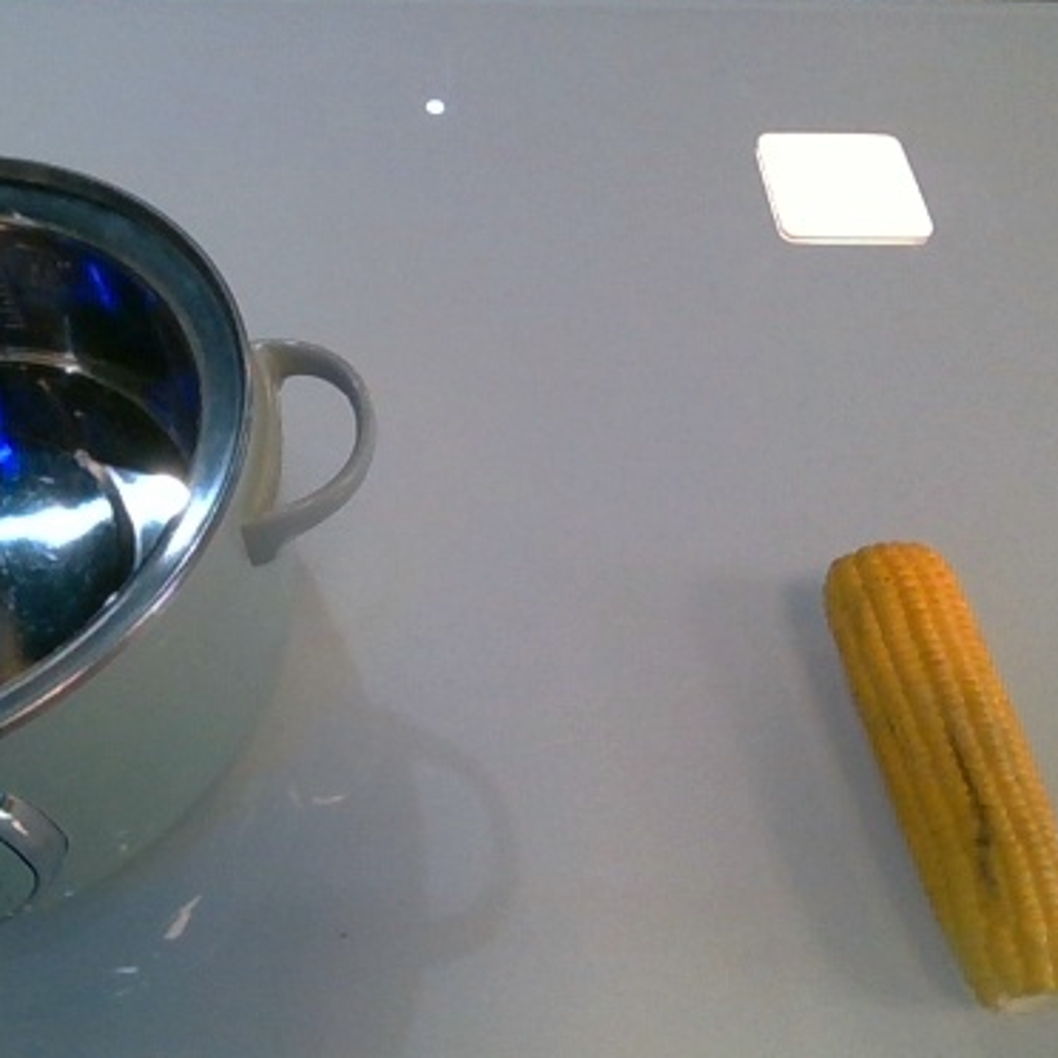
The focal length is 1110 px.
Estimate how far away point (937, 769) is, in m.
0.37
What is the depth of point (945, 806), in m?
0.36
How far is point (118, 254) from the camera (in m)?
0.39
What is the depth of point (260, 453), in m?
0.34
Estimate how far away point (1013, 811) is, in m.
0.36
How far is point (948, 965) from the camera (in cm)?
35.4
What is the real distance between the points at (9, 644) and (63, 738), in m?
0.14
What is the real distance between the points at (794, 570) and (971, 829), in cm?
12.5
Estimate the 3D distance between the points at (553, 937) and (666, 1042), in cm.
4.7
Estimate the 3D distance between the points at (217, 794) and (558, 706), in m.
0.15
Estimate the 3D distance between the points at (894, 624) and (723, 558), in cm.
8.8
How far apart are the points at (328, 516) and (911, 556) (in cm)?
22.6
